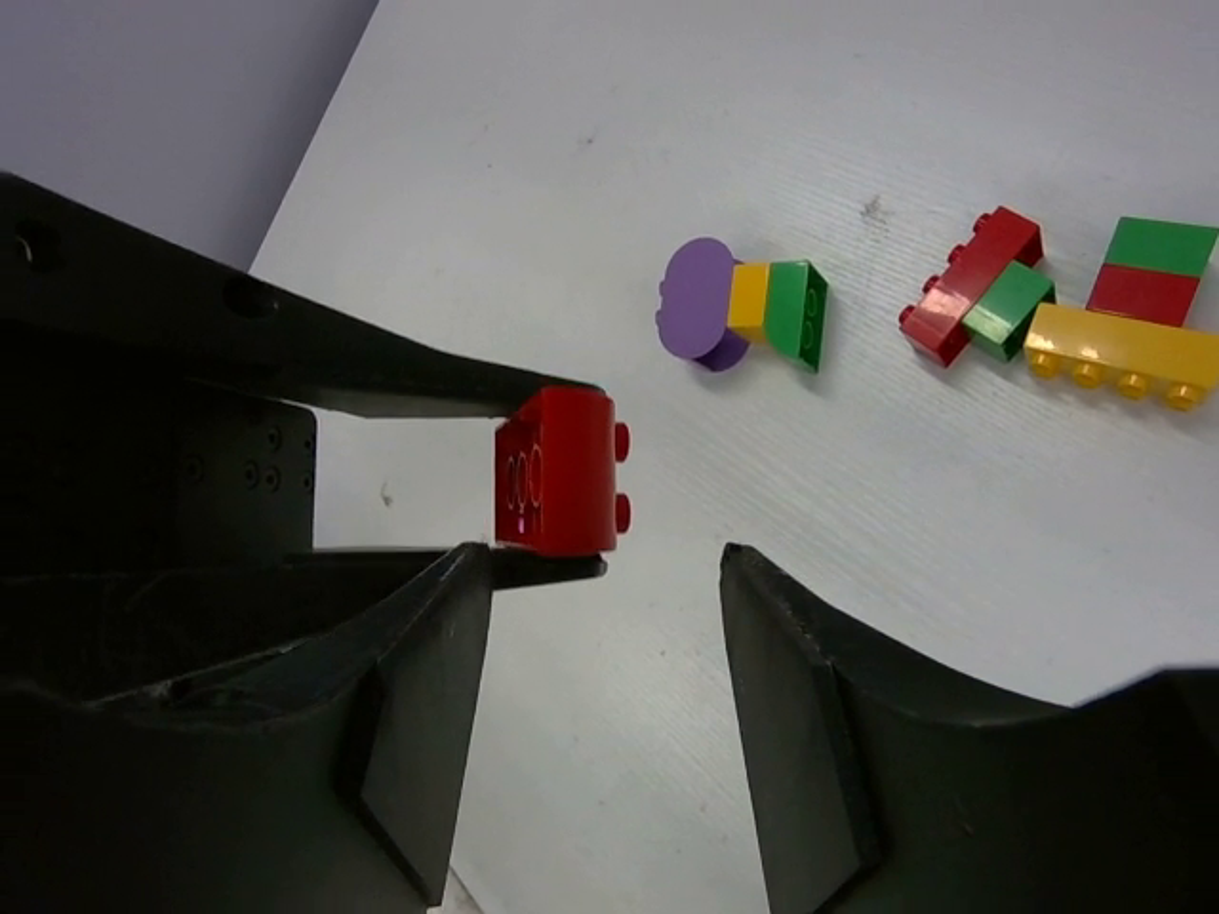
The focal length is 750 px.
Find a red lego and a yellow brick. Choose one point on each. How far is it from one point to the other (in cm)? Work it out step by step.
Red lego: pixel (560, 448), depth ≈ 14.6 cm
Yellow brick: pixel (1139, 357), depth ≈ 27.3 cm
Offset across the image ≈ 20.9 cm
Depth offset = 27.3 − 14.6 = 12.7 cm
Straight-line distance = √(offset across the image² + depth offset²) = √(20.9² + 12.7²) = 24.5 cm
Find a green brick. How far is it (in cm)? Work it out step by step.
Location: (1178, 248)
Opposite edges: (1158, 272), (1165, 221)
Size in the image = √((1165 − 1158)² + (272 − 221)²) = 51 px
Physical size ≈ 1.9 cm
Depth = focal length × physical size ÷ size in the image = 750 × 1.9 ÷ 51 = 27.9 cm
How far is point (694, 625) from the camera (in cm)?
38.5
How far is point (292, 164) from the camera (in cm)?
67.9
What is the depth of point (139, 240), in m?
0.125
